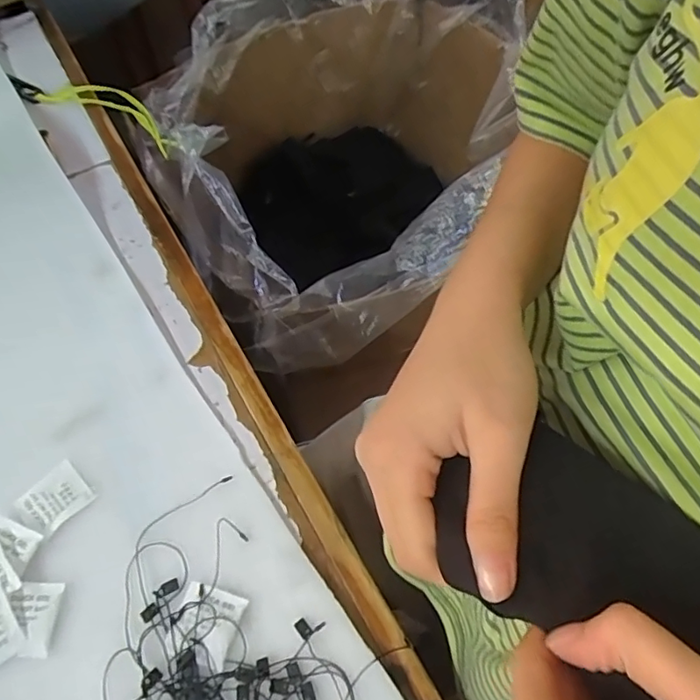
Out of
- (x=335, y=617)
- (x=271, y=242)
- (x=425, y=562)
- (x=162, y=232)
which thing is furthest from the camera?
(x=271, y=242)

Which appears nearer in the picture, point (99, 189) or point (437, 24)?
point (99, 189)

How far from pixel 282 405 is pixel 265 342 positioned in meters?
0.142

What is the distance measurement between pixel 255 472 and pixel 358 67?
3.135 ft

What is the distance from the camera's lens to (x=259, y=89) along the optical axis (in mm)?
1048

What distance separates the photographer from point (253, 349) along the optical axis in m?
0.656

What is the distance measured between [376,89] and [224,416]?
37.02 inches

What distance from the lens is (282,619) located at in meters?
0.330

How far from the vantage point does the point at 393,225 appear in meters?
1.331

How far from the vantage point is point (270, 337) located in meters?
0.662

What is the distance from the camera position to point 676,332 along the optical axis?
18.8cm

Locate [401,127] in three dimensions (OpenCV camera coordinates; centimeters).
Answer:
(11.3, -48.9, 121.8)

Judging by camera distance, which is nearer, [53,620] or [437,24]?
[53,620]

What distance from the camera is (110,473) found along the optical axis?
38.0cm

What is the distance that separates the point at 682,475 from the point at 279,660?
23.7cm

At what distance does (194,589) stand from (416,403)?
21.5cm

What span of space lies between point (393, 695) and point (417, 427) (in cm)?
18.8

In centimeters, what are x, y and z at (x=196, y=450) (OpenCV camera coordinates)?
(-10.7, 7.0, 38.7)

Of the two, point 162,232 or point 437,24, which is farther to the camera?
point 437,24

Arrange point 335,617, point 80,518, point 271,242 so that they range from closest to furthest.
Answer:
point 335,617 → point 80,518 → point 271,242

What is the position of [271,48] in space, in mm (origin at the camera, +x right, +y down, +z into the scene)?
(-143, -551, 1013)

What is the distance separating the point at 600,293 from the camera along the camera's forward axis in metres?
0.211

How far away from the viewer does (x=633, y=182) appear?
0.193 metres
